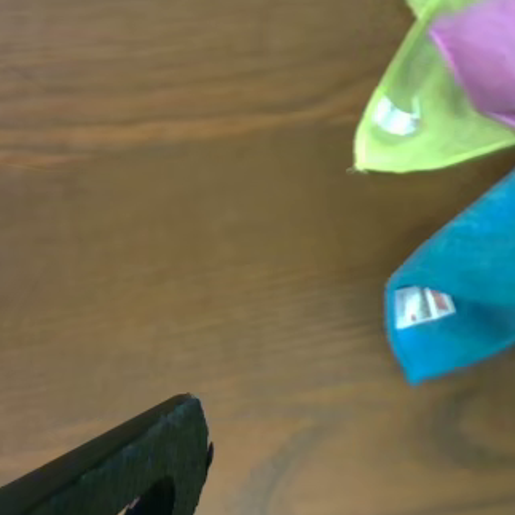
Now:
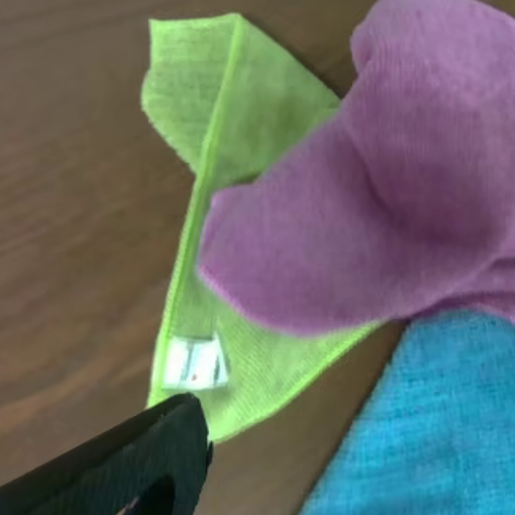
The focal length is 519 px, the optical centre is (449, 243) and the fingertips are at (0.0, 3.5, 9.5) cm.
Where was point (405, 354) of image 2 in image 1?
out of view
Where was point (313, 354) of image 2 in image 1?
[471, 143]
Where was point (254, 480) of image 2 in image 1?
[404, 210]
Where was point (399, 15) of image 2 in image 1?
out of view
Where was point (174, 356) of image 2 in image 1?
[382, 107]
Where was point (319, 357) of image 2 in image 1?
[475, 146]
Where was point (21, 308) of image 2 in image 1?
[285, 65]
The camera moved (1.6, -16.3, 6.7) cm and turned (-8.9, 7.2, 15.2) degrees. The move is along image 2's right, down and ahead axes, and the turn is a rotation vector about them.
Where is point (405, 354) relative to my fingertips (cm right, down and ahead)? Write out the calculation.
Same point in image 1: out of view, so can't triangulate
Estimated depth ~ 24.1 cm
Right of the camera = (x - centre x) * depth / focal length = (405 - 449) * 24.1 / 519 = -2.0 cm
Down from the camera = (y - centre y) * depth / focal length = (354 - 243) * 24.1 / 519 = 5.2 cm
From the fingertips = (right, down, depth) - fingertips = (-2.0, 5.2, 24.1) - (0.0, 3.5, 9.5) = (-2.0, 1.7, 14.6) cm
Between the fingers? no
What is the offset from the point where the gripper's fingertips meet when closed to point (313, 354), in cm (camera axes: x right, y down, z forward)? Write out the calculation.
Same point in image 1: (471, 143)
Lens distortion: small
With the camera's turn undone = (471, 143) rotated by (8.9, -7.2, -15.2) degrees = (366, 63)
Disparity in y = 63 - 354 = -291 px
Pixels from centre = 63 - 243 = -180 px
Depth = (focal length * move down - pixels from centre * move ahead) / disparity = (519 * (-16.3) - (-180) * 6.7) / (-291) = (-8459.7 - (-1206)) / (-291) = -7253.7 / (-291) = 24.9 cm
Right of the camera = (x - centre x) * depth / focal length = (313 - 449) * 24.9 / 519 = -6.5 cm
Down from the camera = (y - centre y) * depth / focal length = (354 - 243) * 24.9 / 519 = 5.3 cm
From the fingertips = (right, down, depth) - fingertips = (-6.5, 5.3, 24.9) - (0.0, 3.5, 9.5) = (-6.5, 1.8, 15.4) cm
Between the fingers? no
